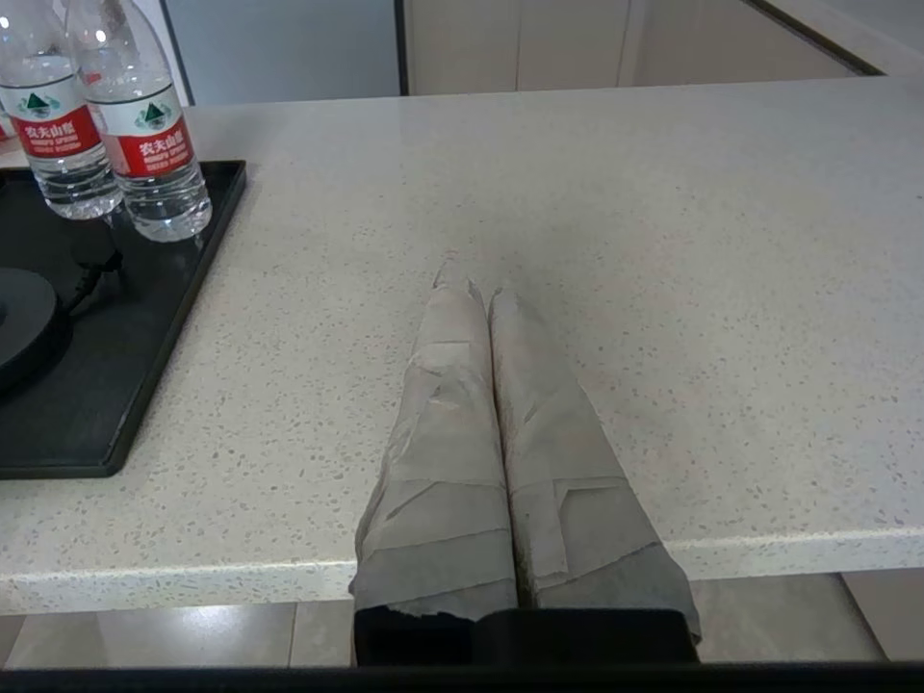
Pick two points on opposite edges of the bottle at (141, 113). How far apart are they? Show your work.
Actual span ~ 6.1 cm
Edge pixels: (100, 129), (178, 101)
Span in the image = sqrt((178 - 100)**2 + (129 - 101)**2) = 83 px
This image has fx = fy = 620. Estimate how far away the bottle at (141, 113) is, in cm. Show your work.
Depth = focal length * actual span / span in the image = 620 * 6.1 / 83 = 45.6 cm
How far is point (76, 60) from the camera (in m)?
0.422
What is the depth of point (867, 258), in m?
0.432
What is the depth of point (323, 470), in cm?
33.0
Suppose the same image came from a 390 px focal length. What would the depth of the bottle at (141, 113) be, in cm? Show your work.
Depth = focal length * actual span / span in the image = 390 * 6.1 / 83 = 28.7 cm
